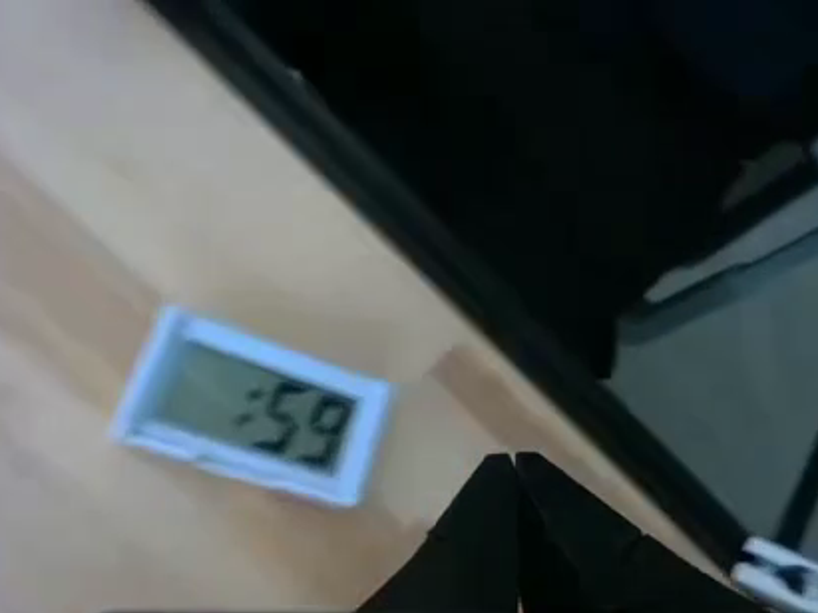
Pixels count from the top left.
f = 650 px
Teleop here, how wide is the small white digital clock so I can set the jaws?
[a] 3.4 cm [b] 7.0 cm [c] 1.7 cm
a

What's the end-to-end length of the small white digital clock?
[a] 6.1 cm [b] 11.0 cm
a

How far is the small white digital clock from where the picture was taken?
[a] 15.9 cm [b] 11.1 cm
a

